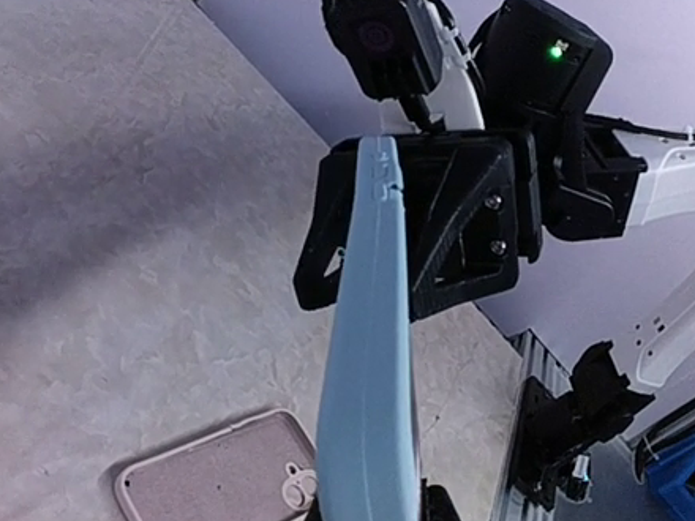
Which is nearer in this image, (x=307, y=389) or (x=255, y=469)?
(x=255, y=469)

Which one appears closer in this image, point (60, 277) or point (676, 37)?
point (60, 277)

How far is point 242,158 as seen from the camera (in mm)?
568

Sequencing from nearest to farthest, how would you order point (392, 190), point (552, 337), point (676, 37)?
point (392, 190), point (676, 37), point (552, 337)

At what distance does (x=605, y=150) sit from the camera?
33.1cm

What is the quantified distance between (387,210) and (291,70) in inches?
28.62

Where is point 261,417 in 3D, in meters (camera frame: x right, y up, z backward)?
(-0.060, -0.108, -0.373)

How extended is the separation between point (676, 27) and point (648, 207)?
0.407 metres

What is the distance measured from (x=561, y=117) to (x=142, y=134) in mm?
361

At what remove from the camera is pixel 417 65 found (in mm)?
218

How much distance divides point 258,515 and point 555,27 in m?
0.337

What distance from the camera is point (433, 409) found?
0.525 metres

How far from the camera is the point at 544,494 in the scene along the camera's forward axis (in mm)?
536

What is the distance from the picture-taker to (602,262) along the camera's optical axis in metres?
0.731

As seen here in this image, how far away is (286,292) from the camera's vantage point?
0.485 meters

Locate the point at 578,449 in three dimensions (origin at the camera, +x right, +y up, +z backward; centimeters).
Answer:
(25.6, -21.4, -56.5)

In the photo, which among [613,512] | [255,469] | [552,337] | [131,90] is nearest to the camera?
[255,469]

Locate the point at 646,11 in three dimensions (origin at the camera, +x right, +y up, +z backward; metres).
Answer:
(0.373, 0.309, -0.579)

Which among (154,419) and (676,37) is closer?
(154,419)

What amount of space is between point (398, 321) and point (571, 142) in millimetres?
258

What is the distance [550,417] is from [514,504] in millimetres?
121

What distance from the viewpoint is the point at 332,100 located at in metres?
0.781

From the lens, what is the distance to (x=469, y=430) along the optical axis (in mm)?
543
